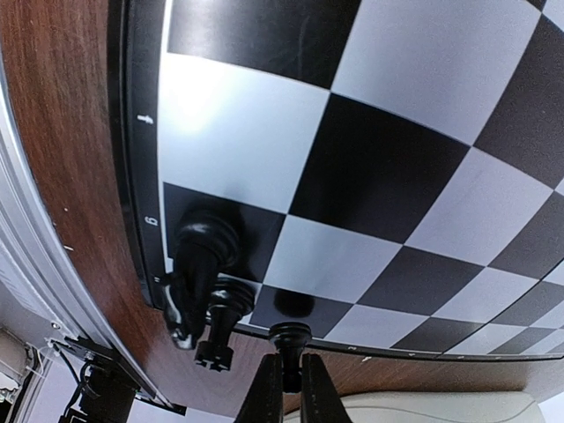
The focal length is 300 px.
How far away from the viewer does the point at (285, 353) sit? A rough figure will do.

Roughly 10 cm from the viewpoint.

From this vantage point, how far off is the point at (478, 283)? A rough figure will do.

Approximately 8 cm.

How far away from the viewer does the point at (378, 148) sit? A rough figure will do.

Its depth is about 6 cm.

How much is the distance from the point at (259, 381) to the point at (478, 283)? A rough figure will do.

~7 cm

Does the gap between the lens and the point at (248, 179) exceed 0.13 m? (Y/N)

N.

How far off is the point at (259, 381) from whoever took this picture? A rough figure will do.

Estimated at 7 cm.

